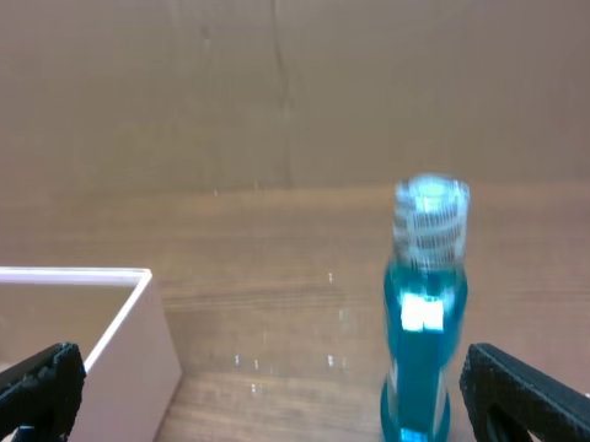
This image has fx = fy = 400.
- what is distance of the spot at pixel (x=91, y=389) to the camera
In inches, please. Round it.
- 8 in.
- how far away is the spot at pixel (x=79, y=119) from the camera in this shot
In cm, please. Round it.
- 62 cm.
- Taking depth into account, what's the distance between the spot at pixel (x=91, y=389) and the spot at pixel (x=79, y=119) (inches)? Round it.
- 22 in.
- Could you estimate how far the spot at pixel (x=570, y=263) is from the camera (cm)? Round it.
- 41 cm.
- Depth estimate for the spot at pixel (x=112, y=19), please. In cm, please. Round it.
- 54 cm.
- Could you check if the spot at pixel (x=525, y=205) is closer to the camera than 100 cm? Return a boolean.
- True
